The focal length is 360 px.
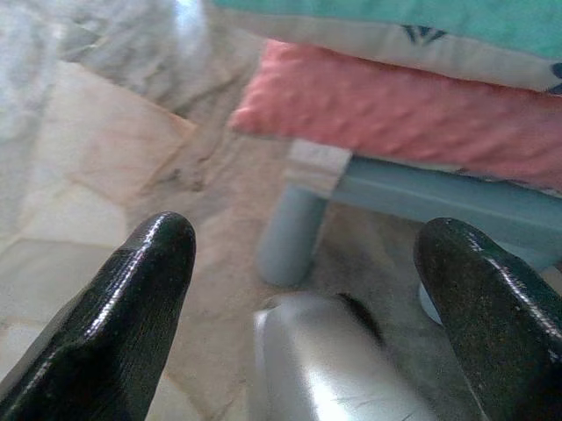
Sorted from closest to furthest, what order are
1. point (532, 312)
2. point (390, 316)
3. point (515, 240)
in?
1. point (532, 312)
2. point (515, 240)
3. point (390, 316)

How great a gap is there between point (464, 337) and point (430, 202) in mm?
252

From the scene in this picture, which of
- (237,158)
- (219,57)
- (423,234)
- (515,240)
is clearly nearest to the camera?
(423,234)

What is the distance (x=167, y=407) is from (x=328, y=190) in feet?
1.289

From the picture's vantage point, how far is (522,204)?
306mm

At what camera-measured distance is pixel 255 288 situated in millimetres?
573

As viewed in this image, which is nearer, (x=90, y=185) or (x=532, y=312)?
(x=532, y=312)

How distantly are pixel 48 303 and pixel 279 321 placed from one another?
0.492m

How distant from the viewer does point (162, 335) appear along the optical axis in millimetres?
77

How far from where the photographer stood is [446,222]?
92 mm

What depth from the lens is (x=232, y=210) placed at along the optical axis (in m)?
0.639

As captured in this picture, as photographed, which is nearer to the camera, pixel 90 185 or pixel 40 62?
pixel 90 185

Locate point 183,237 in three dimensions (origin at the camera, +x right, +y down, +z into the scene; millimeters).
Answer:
(-25, 7, 90)

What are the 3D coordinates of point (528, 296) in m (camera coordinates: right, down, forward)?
(0.044, 0.015, 0.063)

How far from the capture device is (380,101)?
10.52 inches

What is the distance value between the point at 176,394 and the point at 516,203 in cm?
47.9

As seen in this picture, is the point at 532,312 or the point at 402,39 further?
the point at 402,39

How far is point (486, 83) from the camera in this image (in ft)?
0.849

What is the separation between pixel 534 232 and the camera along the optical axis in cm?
31.7

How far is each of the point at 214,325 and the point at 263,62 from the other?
0.396m

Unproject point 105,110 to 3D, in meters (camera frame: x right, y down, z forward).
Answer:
(-0.372, -0.212, 0.745)

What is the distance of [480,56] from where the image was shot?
22.8 centimetres

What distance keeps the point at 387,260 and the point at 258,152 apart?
1.042ft
